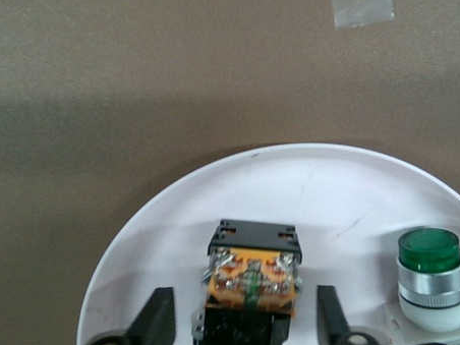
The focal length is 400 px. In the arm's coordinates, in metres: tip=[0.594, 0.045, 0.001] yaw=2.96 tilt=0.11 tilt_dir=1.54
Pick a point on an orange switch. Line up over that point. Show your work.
Orange switch: at (252, 290)
Going straight down, the gripper lands at: (246, 306)
Gap right in the picture: about 0.004 m
Gap up in the picture: about 0.017 m
Picture right, in the arm's axes = (cos(yaw), sin(yaw)) = (cos(2.96), sin(2.96)) = (-0.984, 0.181)
Picture up, in the arm's axes = (-sin(yaw), cos(yaw)) = (-0.181, -0.984)
Move = gap right * picture right + gap up * picture up = 0.004 * (-0.984, 0.181) + 0.017 * (-0.181, -0.984) = (-0.007, -0.016) m
Target = tip + move = (0.594, 0.045) + (-0.007, -0.016) = (0.587, 0.029) m
Distance to move = sqrt((-0.007)^2 + (-0.016)^2) = 0.017 m
Lined up before moving (within 0.02 m)? 0.017 < 0.02, so yes
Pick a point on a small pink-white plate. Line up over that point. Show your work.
Small pink-white plate: at (338, 188)
Going straight down, the gripper lands at: (246, 306)
Gap right in the picture: about 0.039 m
Gap up in the picture: about 0.048 m
Picture right, in the arm's axes = (cos(yaw), sin(yaw)) = (cos(2.96), sin(2.96)) = (-0.984, 0.181)
Picture up, in the arm's axes = (-sin(yaw), cos(yaw)) = (-0.181, -0.984)
Move = gap right * picture right + gap up * picture up = 0.039 * (-0.984, 0.181) + 0.048 * (-0.181, -0.984) = (-0.047, -0.040) m
Target = tip + move = (0.594, 0.045) + (-0.047, -0.040) = (0.547, 0.005) m
Distance to move = sqrt((-0.047)^2 + (-0.040)^2) = 0.062 m
Lined up before moving (within 0.02 m)? 0.062 >= 0.02, so no
